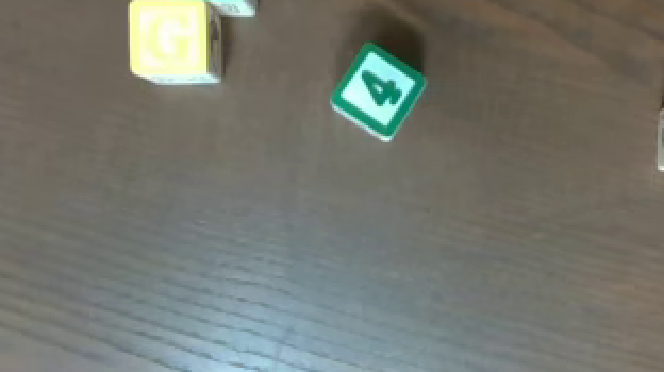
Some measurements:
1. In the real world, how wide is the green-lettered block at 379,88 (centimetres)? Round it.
Best guess: 3 cm.
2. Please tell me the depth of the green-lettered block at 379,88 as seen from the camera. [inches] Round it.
The depth is 11 in.
